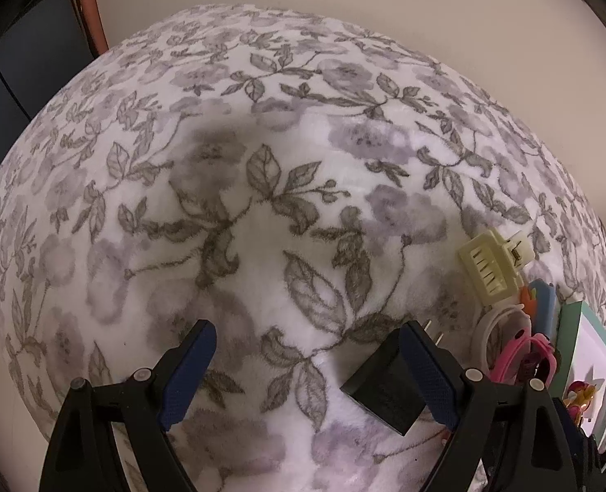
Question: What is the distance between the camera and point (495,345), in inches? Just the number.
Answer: 5.6

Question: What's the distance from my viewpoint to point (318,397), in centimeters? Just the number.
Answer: 12.7

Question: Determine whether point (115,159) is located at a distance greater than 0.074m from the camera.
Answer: yes

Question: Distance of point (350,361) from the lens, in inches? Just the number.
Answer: 5.3

